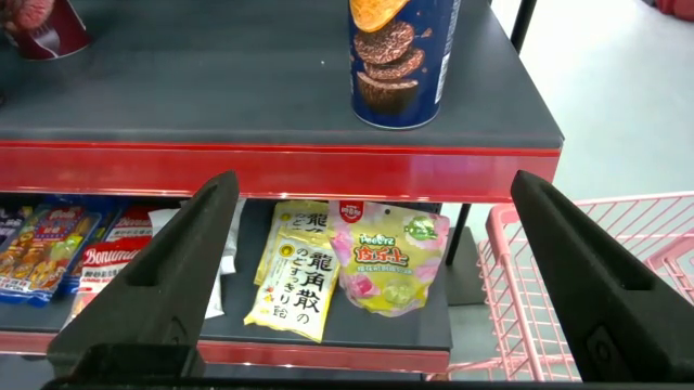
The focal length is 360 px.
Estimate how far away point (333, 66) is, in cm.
32.6
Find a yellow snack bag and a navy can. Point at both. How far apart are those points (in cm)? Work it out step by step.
Yellow snack bag: at (388, 238), depth ≈ 51.6 cm
Navy can: at (401, 28), depth ≈ 20.6 cm
Offset across the image ≈ 16.5 cm
Depth offset = 51.6 - 20.6 = 31.0 cm
Straight-line distance = √(offset across the image² + depth offset²) = √(16.5² + 31.0²) = 35.1 cm
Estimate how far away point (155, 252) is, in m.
0.08
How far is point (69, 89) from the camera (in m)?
0.31
